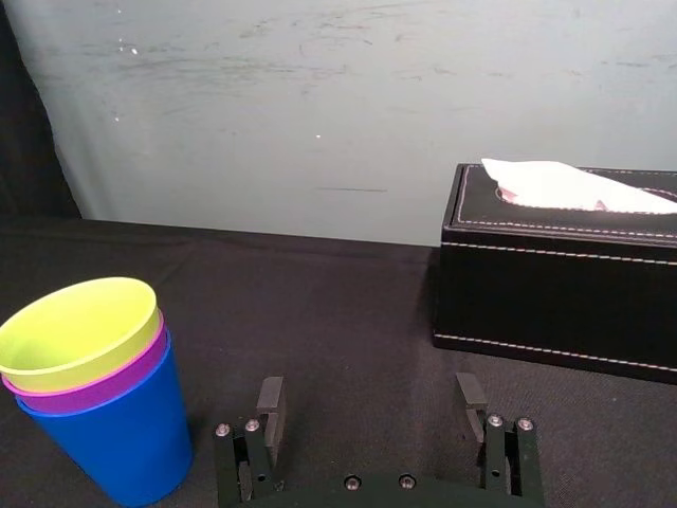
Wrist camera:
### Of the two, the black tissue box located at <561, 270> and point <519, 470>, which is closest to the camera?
In the depth comparison of the black tissue box located at <561, 270> and point <519, 470>, the closer one is point <519, 470>.

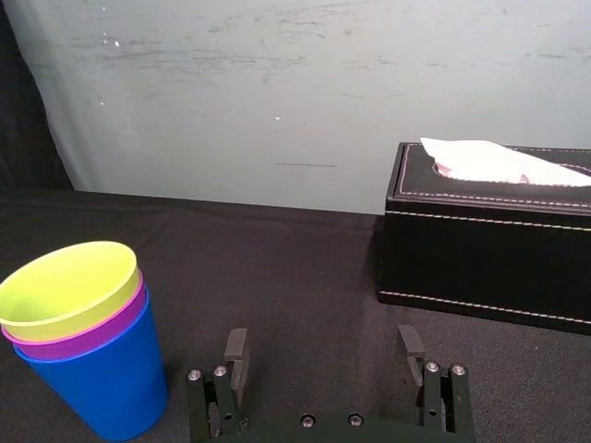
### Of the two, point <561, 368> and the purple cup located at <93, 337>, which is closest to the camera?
In the depth comparison of point <561, 368> and the purple cup located at <93, 337>, the closer one is the purple cup located at <93, 337>.

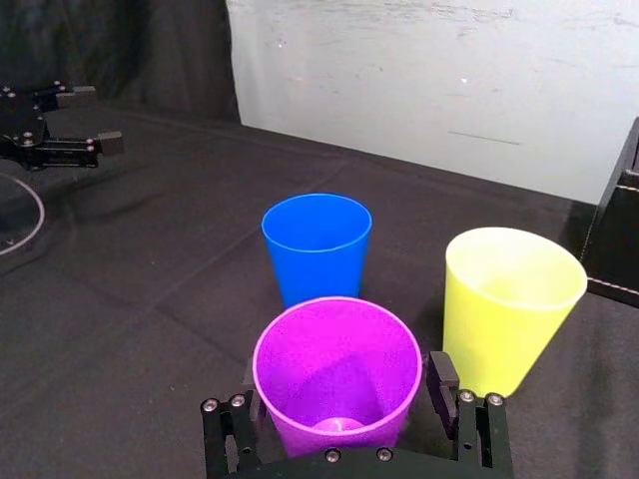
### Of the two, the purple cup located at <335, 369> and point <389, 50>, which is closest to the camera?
In the depth comparison of the purple cup located at <335, 369> and point <389, 50>, the closer one is the purple cup located at <335, 369>.

